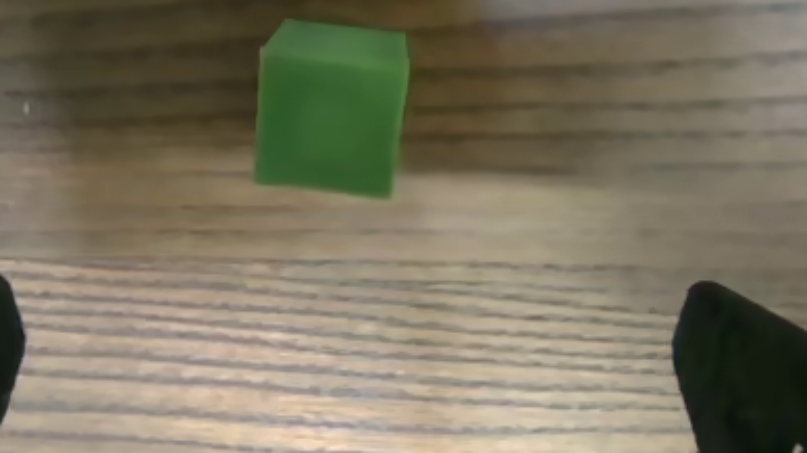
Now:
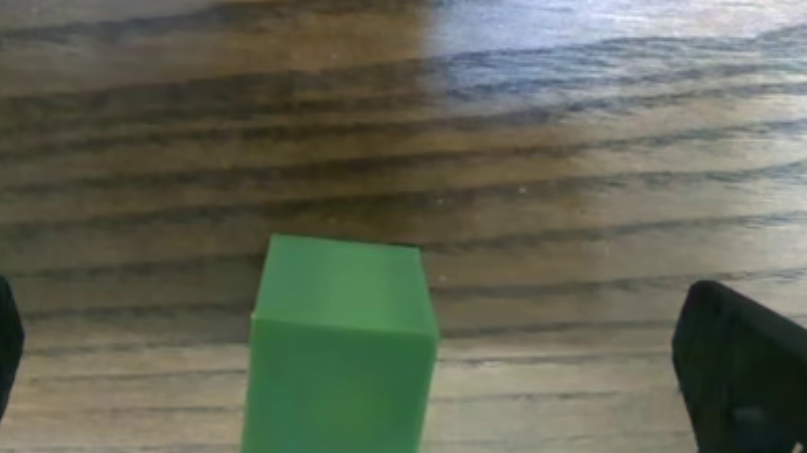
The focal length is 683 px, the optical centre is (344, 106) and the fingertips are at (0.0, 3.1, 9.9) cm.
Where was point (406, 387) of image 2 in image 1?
[380, 116]
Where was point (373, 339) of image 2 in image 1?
[355, 74]
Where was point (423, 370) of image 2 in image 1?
[394, 102]
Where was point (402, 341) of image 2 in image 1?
[377, 77]
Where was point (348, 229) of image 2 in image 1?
[347, 15]
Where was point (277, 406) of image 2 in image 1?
[281, 128]
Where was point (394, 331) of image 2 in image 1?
[371, 69]
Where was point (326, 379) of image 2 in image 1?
[319, 107]
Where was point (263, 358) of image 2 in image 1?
[269, 88]
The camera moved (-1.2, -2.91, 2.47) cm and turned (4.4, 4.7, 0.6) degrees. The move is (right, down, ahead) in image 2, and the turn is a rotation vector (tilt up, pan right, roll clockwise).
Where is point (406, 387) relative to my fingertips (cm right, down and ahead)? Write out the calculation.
In image 1: (380, 116)
Lens distortion: small
Corrected for the turn = (380, 116) rotated by (-4.4, -4.7, -0.6) degrees = (324, 169)
Shift in y = 169 - 387 = -218 px
Pixels from centre = 169 - 106 = 63 px
Depth = (focal length · move down - pixels from centre · move ahead) / shift = (683 · (-2.91) - 63 · 2.47) / (-218) = (-1987.53 - 155.61) / (-218) = -2143.14 / (-218) = 9.8 cm
Right of the camera = (x - centre x) · depth / focal length = (406 - 344) · 9.8 / 683 = 0.9 cm
Down from the camera = (y - centre y) · depth / focal length = (387 - 106) · 9.8 / 683 = 4.0 cm
Offset = (right, down, depth) - fingertips = (0.9, 4.0, 9.8) - (0.0, 3.1, 9.9) = (0.9, 0.9, -0.1) cm
Would the fingertips close on that exact spot? yes
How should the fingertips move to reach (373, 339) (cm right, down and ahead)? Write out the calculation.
In image 1: (355, 74)
Lens distortion: small
Corrected for the turn = (355, 74) rotated by (-4.4, -4.7, -0.6) degrees = (299, 127)
Shift in y = 127 - 339 = -212 px
Pixels from centre = 127 - 106 = 21 px
Depth = (focal length · move down - pixels from centre · move ahead) / shift = (683 · (-2.91) - 21 · 2.47) / (-212) = (-1987.53 - 51.87) / (-212) = -2039.4 / (-212) = 9.6 cm
Right of the camera = (x - centre x) · depth / focal length = (373 - 344) · 9.6 / 683 = 0.4 cm
Down from the camera = (y - centre y) · depth / focal length = (339 - 106) · 9.6 / 683 = 3.3 cm
Offset = (right, down, depth) - fingertips = (0.4, 3.3, 9.6) - (0.0, 3.1, 9.9) = (0.4, 0.2, -0.3) cm
Would the fingertips close on that exact spot? yes
